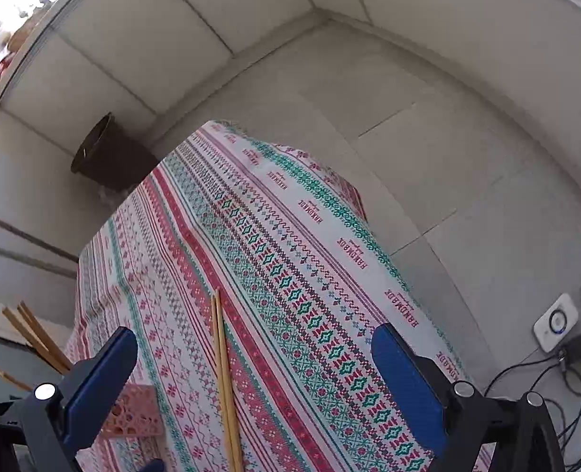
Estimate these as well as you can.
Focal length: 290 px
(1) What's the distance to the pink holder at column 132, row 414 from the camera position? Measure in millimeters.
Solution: The pink holder at column 132, row 414 sits about 250 mm away.
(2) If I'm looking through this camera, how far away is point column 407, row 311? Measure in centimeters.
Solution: I'd say 22.7 cm.
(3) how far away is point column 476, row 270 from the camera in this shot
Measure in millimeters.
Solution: It's roughly 436 mm from the lens.
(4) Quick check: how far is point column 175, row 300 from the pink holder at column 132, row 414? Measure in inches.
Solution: I get 6.3 in.
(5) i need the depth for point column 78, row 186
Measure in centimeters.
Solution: 94.2 cm.
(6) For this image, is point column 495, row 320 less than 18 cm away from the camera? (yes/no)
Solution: No.
